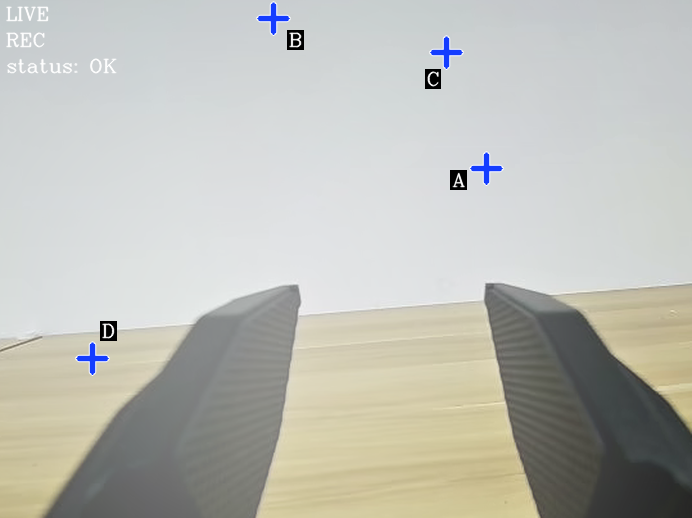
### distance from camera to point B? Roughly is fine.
About 21 inches.

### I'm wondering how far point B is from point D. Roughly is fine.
I'd say 21 inches.

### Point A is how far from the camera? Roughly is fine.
Close to 23 inches.

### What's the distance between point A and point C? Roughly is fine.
Around 7 inches.

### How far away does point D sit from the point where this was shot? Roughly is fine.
22 inches or so.

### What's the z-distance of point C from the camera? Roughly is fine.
Somewhere near 21 inches.

